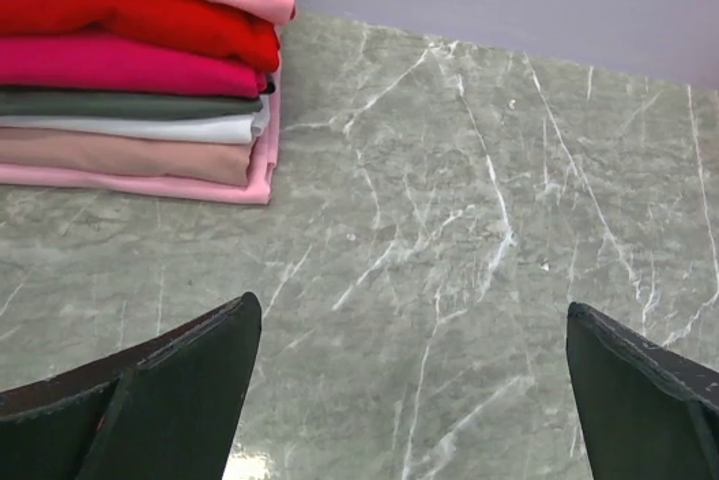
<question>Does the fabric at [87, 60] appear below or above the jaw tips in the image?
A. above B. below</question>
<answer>A. above</answer>
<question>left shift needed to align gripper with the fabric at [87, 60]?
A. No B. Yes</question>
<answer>B. Yes</answer>
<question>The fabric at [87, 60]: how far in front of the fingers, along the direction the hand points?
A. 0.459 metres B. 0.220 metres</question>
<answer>B. 0.220 metres</answer>
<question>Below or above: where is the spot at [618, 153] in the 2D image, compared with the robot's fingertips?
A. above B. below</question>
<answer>A. above</answer>
